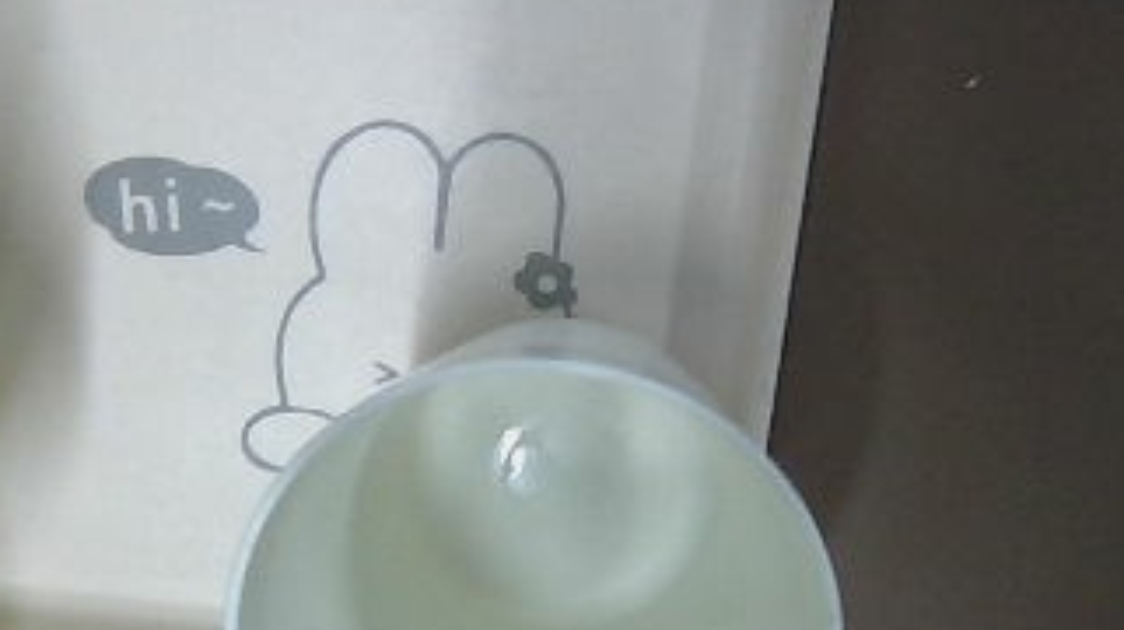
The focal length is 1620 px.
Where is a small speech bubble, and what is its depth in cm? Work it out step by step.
Position in the image: (166, 204)
Edges: (89, 206), (257, 206)
Apparent span = 257 - 89 = 168 px
True span ≈ 2.8 cm
Distance = focal length · true span / apparent span = 1620 · 2.8 / 168 = 27.0 cm
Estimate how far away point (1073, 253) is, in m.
0.280
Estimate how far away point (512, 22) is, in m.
0.265
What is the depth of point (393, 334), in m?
0.278
